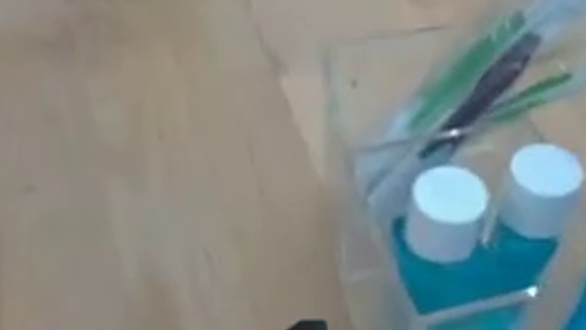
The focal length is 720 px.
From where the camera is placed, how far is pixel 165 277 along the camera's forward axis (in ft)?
1.004

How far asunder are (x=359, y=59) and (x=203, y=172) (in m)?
0.111

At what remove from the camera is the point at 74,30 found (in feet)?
1.368

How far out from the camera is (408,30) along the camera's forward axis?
0.415 metres

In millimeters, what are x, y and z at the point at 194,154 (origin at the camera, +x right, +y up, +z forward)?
(-45, 4, 353)

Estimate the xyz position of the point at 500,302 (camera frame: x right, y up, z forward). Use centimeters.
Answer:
(7.1, -4.7, 23.5)

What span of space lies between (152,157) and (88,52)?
8.6 centimetres

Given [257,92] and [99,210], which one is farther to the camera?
[257,92]

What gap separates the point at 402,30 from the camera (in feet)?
1.364

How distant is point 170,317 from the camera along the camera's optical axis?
29.4 cm

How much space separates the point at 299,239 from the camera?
1.041ft

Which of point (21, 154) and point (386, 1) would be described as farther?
point (386, 1)

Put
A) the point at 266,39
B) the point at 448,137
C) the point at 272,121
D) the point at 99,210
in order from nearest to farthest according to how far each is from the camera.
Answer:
the point at 448,137, the point at 99,210, the point at 272,121, the point at 266,39

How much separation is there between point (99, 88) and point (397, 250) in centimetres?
21.2

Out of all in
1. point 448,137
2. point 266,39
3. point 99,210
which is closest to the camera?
point 448,137

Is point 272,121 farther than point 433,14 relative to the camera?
No

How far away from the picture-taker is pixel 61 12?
0.428 m

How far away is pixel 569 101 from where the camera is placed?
0.374 m

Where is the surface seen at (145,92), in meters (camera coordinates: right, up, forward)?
(-0.072, 0.036, 0.383)

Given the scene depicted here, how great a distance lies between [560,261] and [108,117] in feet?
0.744

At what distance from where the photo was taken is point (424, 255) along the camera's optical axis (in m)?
0.217

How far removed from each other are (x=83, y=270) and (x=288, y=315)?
8.7 cm

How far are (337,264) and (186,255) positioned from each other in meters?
0.064
